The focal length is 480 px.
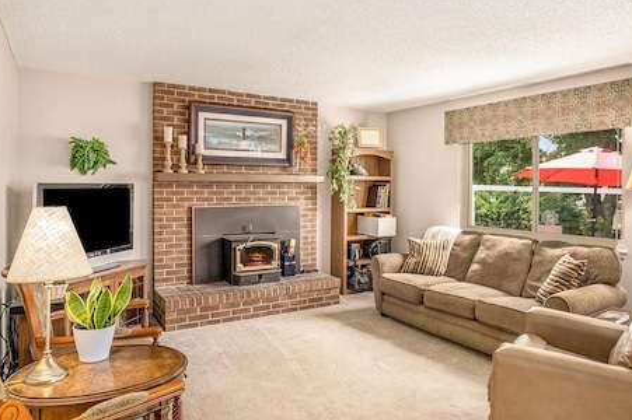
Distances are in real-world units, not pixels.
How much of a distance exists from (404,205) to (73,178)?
148 inches

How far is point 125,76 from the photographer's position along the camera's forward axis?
4.77 meters

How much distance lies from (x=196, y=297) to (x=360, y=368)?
1.91 metres

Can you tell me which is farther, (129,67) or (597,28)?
(129,67)

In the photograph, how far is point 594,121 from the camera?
3.93 metres

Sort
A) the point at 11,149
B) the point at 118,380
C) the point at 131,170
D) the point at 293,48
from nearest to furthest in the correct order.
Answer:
1. the point at 118,380
2. the point at 293,48
3. the point at 11,149
4. the point at 131,170

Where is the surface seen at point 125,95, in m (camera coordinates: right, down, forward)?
(-1.89, -1.15, 4.92)

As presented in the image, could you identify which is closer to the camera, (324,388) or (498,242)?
(324,388)

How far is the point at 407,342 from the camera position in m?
4.15

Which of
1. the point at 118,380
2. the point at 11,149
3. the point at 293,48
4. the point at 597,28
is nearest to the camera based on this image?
the point at 118,380

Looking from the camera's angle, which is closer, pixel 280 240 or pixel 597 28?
pixel 597 28

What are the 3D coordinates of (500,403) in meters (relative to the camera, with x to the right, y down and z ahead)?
(0.88, 0.91, 2.24)

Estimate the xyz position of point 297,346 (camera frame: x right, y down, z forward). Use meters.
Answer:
(-0.14, 1.13, 4.11)

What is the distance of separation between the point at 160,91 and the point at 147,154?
657 mm

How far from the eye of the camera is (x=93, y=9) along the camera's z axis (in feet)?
9.56

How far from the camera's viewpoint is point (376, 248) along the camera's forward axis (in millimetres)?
6160

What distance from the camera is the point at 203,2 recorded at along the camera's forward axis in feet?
8.83

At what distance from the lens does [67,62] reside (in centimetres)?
427

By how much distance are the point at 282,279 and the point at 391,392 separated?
242 centimetres

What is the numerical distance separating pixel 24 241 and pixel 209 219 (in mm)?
3430

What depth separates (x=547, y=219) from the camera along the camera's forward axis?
14.9ft

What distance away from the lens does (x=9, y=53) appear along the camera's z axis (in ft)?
12.5

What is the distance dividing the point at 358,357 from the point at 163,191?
2.67m
